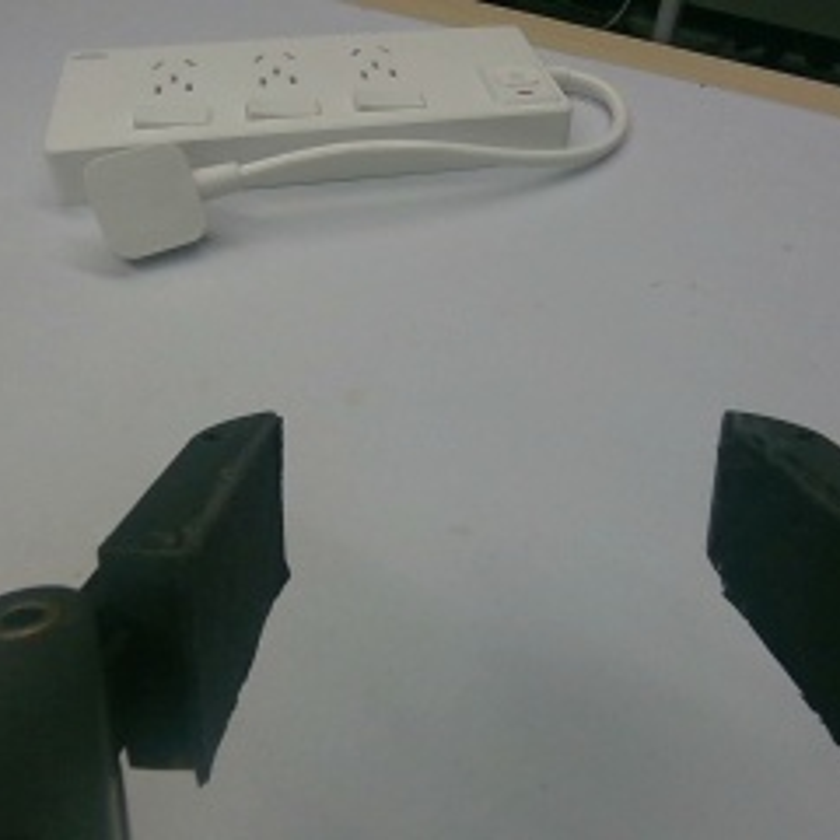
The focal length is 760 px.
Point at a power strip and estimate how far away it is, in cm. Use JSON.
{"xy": [246, 99], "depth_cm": 31.8}
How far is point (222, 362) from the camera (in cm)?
24.9
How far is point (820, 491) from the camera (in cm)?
7.9
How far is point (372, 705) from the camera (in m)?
0.177
